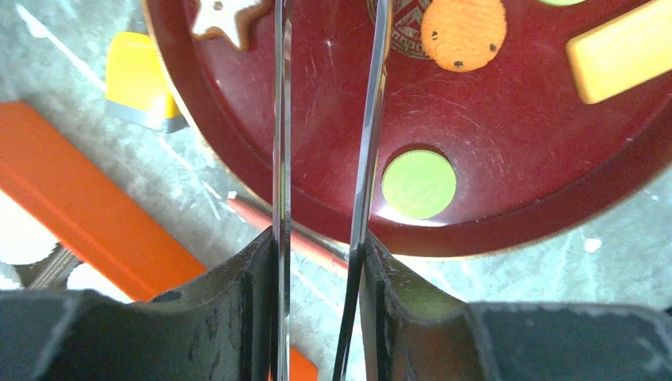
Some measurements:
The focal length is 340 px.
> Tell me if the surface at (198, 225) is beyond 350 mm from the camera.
nope
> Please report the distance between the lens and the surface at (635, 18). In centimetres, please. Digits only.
16.4
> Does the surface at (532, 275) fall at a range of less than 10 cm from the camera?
nope
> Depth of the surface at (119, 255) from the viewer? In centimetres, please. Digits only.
22.0
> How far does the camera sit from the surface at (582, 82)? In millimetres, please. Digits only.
178
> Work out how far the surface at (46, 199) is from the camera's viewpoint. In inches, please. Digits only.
8.1
